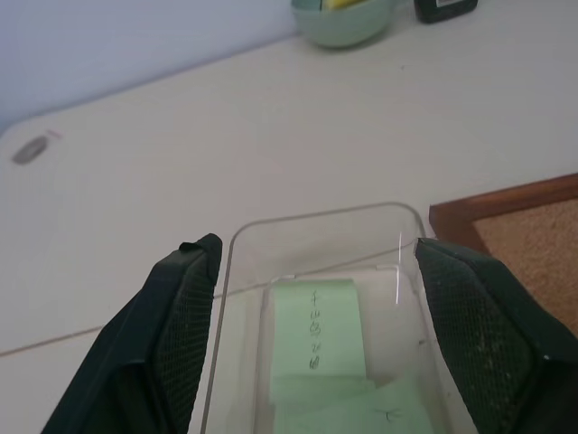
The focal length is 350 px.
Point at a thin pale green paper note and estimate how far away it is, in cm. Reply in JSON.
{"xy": [318, 321], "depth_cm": 21.1}
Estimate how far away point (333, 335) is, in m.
0.204
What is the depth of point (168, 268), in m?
0.077
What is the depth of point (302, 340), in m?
0.206
